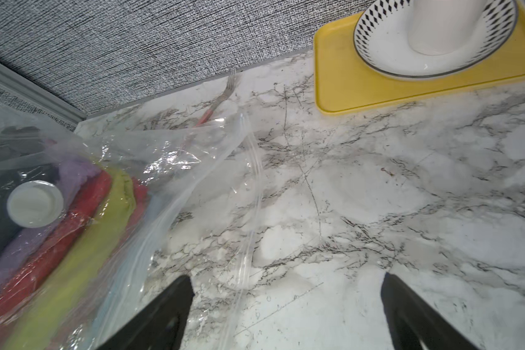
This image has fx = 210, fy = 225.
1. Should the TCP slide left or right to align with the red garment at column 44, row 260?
left
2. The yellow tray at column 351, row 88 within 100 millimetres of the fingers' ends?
No.
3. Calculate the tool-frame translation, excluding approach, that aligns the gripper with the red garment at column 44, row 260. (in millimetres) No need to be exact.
left: 310, down: 125
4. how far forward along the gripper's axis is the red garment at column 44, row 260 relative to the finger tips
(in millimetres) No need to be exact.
123
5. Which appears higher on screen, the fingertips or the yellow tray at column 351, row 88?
The yellow tray at column 351, row 88.
